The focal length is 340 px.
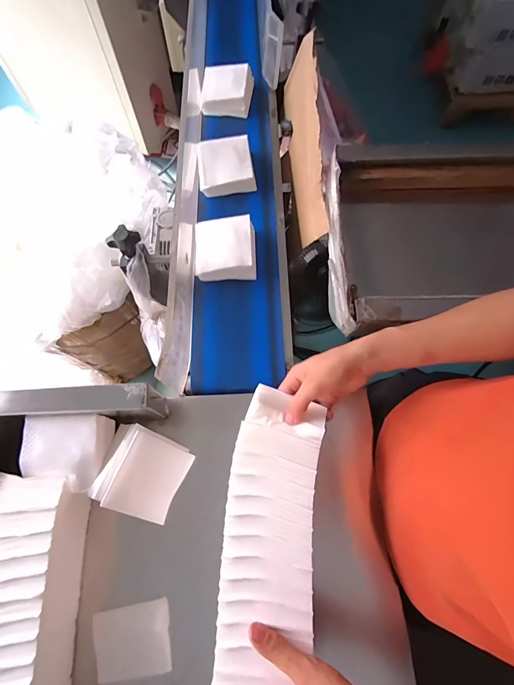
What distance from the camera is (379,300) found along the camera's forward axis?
1.531 feet

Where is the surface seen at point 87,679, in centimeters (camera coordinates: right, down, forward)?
(-20.7, 41.0, 38.4)

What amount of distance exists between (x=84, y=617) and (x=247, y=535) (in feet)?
0.84

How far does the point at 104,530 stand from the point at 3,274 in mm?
729

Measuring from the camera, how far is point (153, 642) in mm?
394

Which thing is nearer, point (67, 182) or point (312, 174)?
point (312, 174)

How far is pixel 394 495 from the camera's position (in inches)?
15.99

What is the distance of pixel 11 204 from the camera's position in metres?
0.86

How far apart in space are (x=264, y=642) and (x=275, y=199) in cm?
63.9

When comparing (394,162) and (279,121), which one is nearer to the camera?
(394,162)

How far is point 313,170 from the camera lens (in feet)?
1.92

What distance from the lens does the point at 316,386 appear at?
0.39 m

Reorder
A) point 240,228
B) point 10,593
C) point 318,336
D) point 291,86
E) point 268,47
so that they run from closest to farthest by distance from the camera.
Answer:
point 10,593 < point 240,228 < point 291,86 < point 268,47 < point 318,336

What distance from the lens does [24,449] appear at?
397 mm

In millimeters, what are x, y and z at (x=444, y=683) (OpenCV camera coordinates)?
(211, 385, 377)

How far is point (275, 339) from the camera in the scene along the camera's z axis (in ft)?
1.80

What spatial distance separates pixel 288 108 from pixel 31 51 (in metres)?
1.56

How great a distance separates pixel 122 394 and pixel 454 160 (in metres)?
0.62

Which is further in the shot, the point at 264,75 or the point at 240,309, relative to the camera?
the point at 264,75

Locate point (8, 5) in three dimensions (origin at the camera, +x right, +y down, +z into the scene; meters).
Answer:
(-0.979, -1.322, 1.311)

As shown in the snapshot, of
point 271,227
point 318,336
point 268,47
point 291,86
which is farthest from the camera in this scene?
point 318,336

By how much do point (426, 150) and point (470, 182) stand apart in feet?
0.35

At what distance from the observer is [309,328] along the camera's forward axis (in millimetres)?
1344
